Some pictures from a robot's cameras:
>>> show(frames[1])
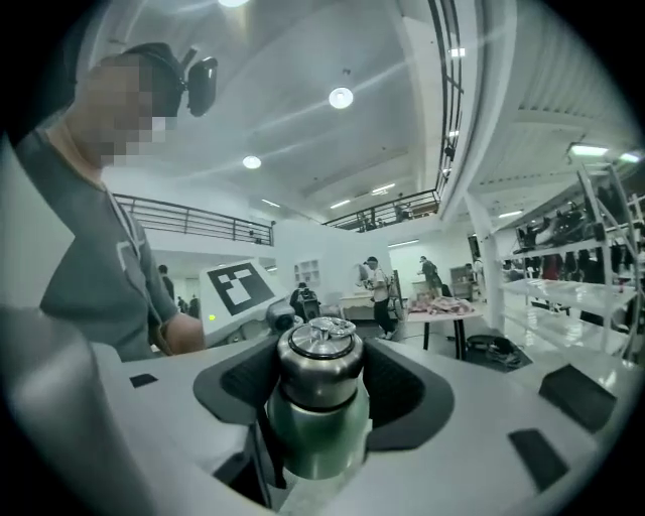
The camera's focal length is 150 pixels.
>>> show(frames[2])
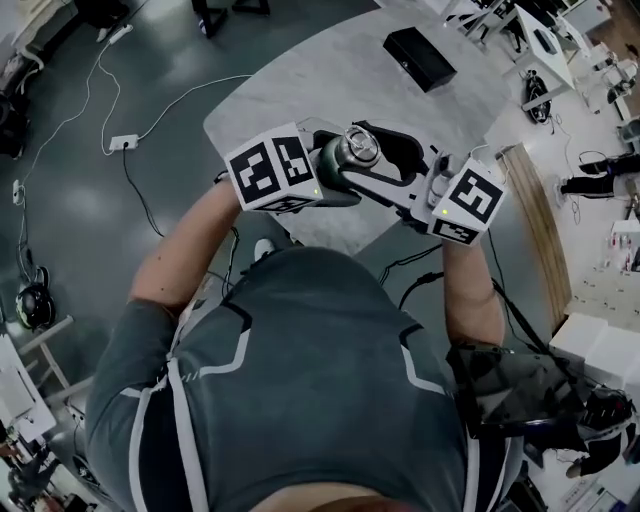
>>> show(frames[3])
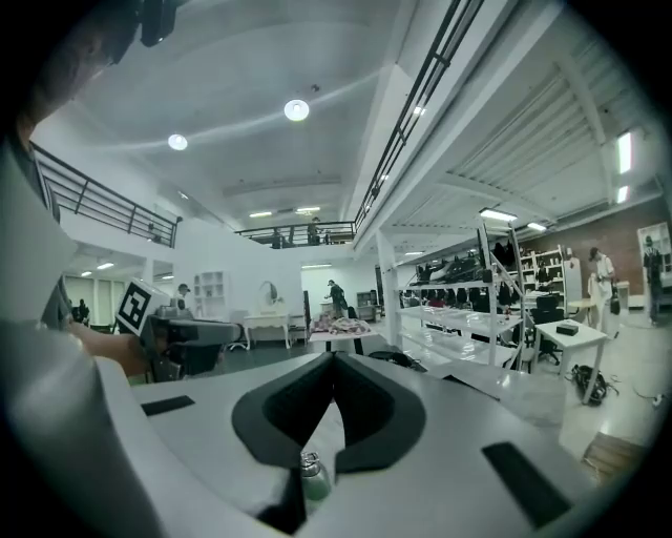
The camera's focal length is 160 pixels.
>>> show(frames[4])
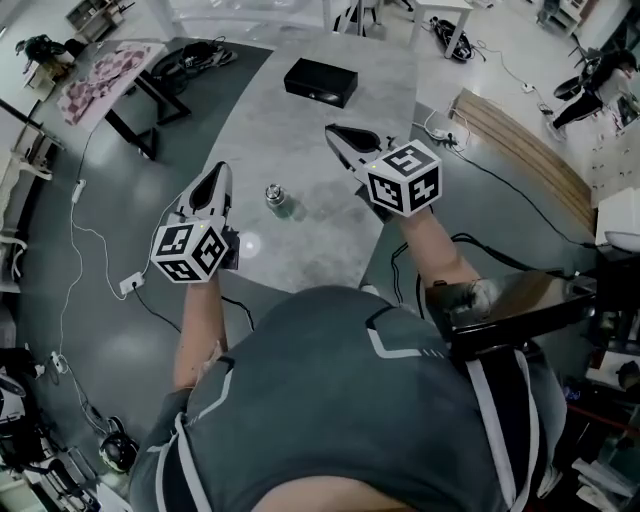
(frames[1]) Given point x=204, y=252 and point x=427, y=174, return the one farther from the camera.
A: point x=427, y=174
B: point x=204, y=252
A: point x=427, y=174
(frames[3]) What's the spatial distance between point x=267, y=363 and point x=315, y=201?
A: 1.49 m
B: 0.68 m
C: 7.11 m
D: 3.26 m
C: 7.11 m
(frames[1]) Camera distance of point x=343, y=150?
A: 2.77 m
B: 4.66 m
B: 4.66 m
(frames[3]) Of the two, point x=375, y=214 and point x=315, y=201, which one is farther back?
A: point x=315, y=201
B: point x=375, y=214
A: point x=315, y=201
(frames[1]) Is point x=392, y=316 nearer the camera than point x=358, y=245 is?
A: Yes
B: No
A: Yes
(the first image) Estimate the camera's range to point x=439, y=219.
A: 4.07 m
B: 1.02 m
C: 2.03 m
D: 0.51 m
A: 4.07 m
